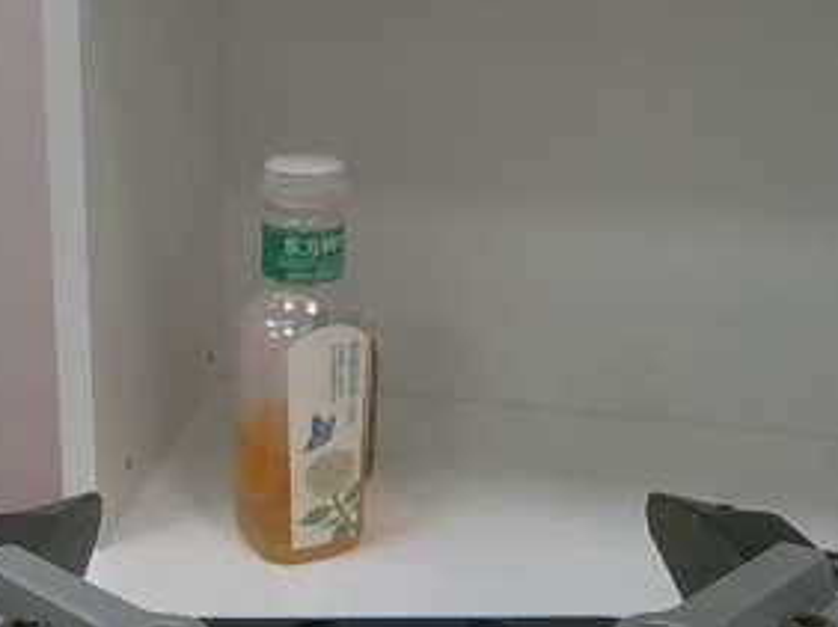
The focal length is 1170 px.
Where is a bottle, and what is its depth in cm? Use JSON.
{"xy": [301, 456], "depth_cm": 57.5}
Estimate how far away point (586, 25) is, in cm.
71.3
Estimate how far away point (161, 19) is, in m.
0.63
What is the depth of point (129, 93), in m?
0.59
